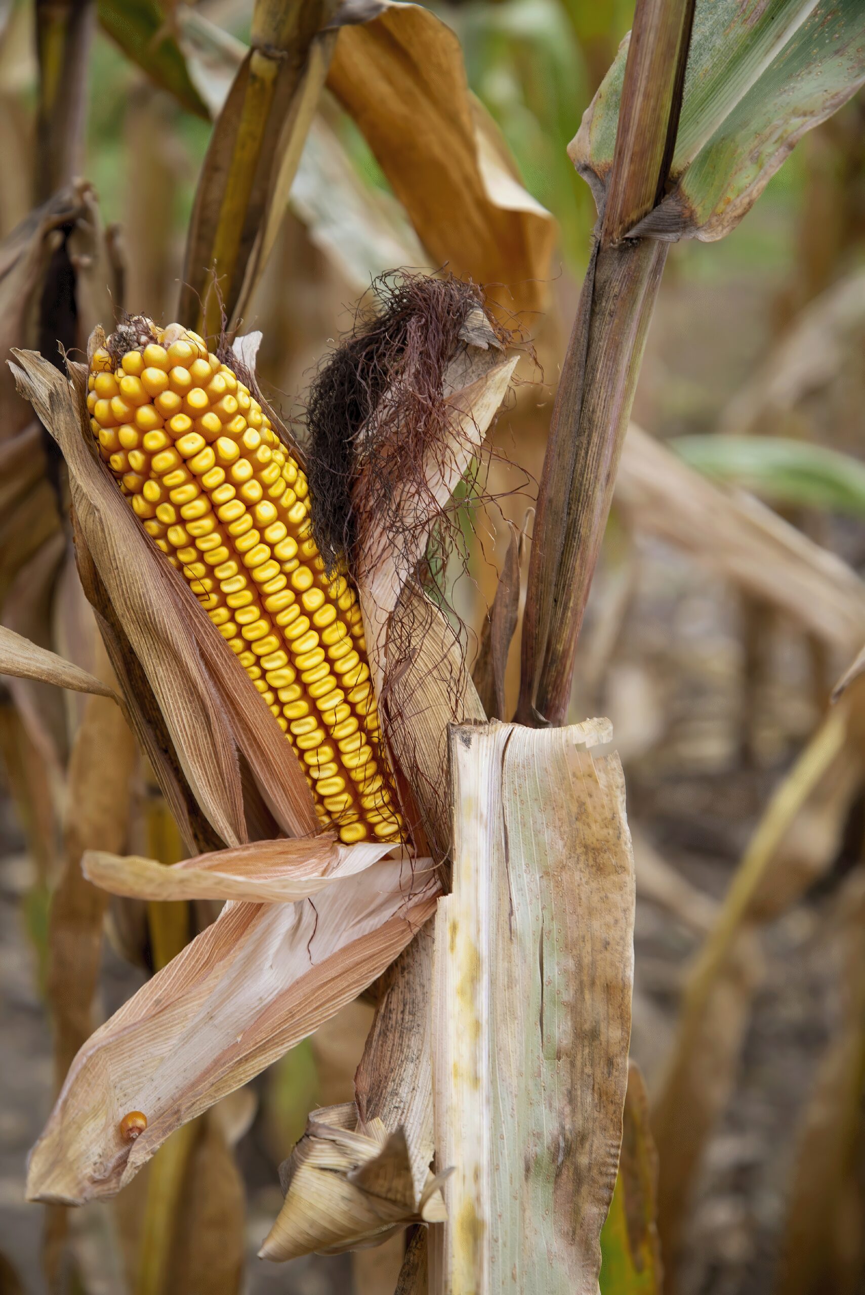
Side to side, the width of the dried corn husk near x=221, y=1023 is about four centimetres.
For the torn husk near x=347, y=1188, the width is four centimetres.
